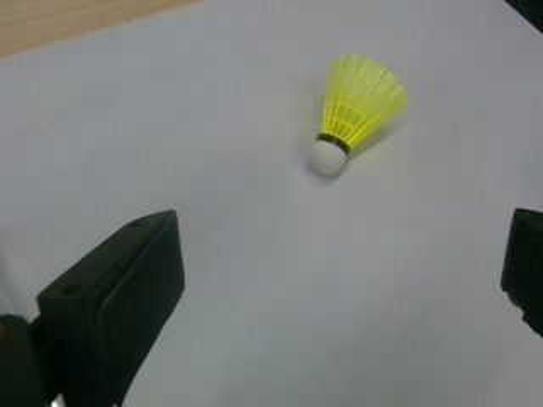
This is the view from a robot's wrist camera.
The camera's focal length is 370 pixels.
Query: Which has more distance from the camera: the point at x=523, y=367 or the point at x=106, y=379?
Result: The point at x=523, y=367.
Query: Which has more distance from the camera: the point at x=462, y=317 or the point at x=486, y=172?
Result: The point at x=486, y=172.
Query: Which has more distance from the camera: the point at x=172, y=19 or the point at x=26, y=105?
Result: The point at x=172, y=19.
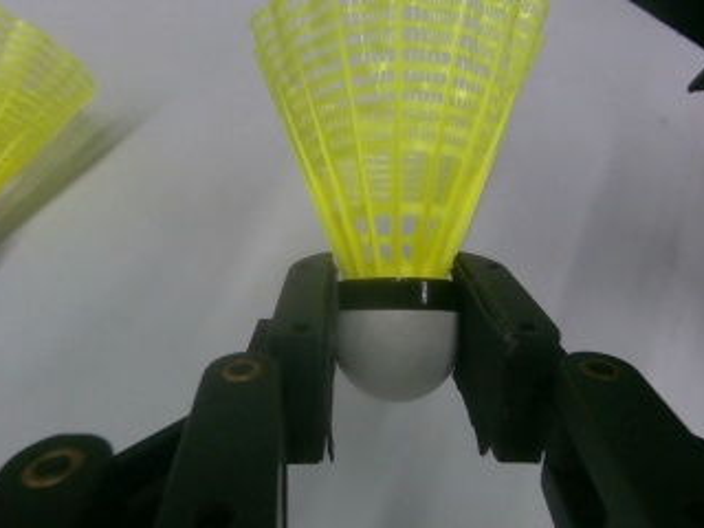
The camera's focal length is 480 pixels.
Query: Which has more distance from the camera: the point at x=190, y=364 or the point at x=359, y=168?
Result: The point at x=190, y=364.
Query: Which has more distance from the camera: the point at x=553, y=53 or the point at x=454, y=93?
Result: The point at x=553, y=53.
